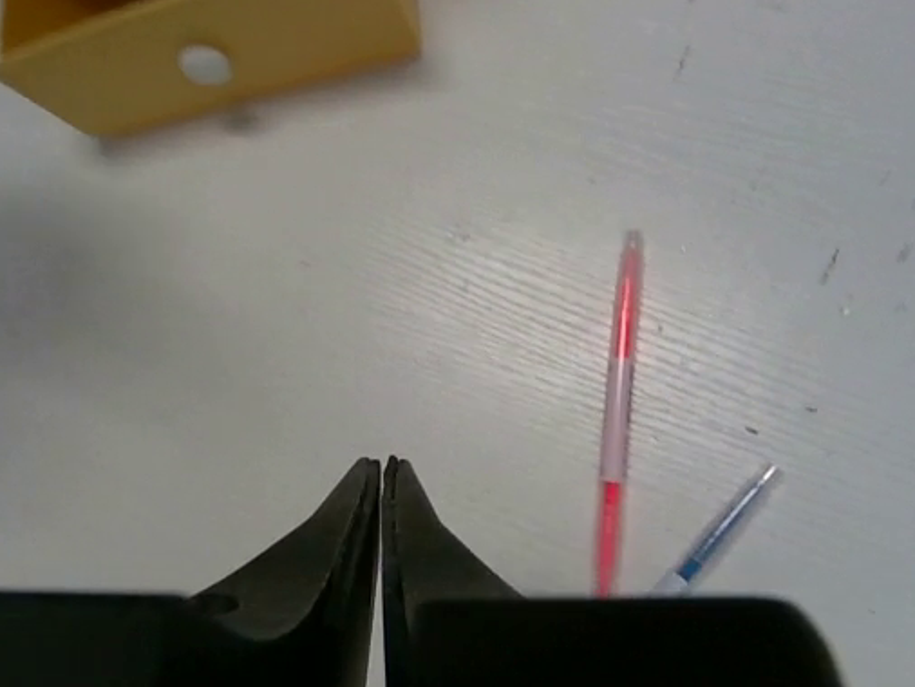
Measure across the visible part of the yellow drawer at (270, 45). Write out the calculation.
Actual size ~ 18.9 cm
Opposite edges: (0, 45), (418, 45)
Size in pixels = 418 - 0 = 418 px
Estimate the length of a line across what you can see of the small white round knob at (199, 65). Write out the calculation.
Actual size ~ 2.2 cm
Opposite edges: (179, 65), (230, 65)
Size in pixels = 230 - 179 = 51 px
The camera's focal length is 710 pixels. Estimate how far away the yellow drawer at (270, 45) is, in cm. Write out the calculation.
Distance from the camera = focal length * actual size / size in pixels = 710 * 18.9 / 418 = 32.1 cm
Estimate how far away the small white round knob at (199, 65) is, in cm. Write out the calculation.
Distance from the camera = focal length * actual size / size in pixels = 710 * 2.2 / 51 = 30.6 cm
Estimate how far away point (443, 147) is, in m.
0.32
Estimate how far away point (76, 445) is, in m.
0.35
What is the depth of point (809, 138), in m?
0.27
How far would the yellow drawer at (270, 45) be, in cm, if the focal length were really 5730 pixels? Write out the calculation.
Distance from the camera = focal length * actual size / size in pixels = 5730 * 18.9 / 418 = 259.1 cm
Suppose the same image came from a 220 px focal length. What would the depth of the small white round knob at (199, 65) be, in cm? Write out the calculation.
Distance from the camera = focal length * actual size / size in pixels = 220 * 2.2 / 51 = 9.5 cm
